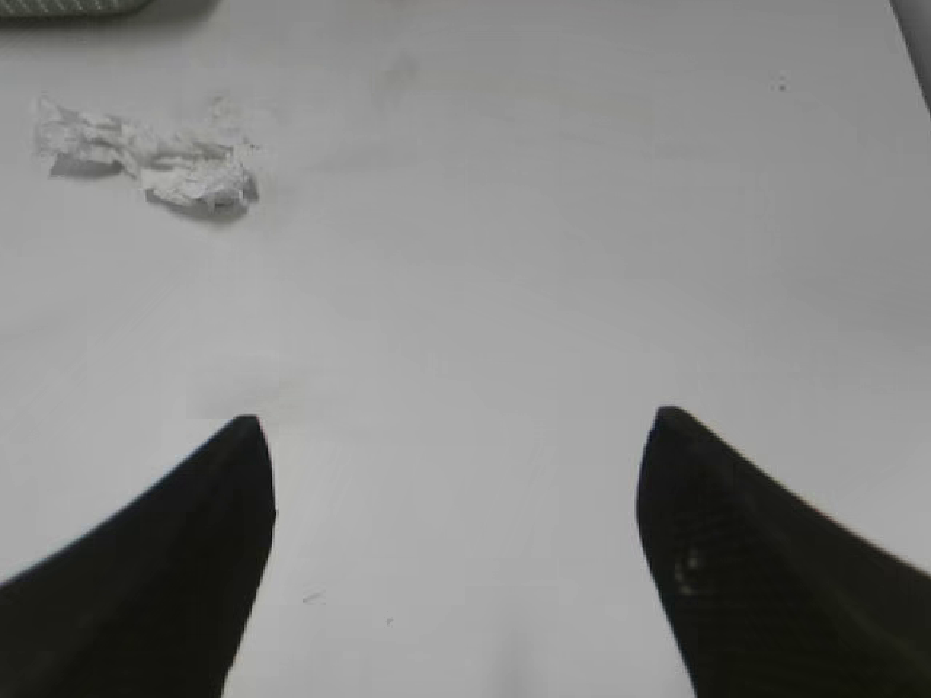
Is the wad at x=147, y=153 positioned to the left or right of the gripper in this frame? I'd say left.
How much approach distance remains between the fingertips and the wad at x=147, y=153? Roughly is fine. 29 centimetres from the fingertips.
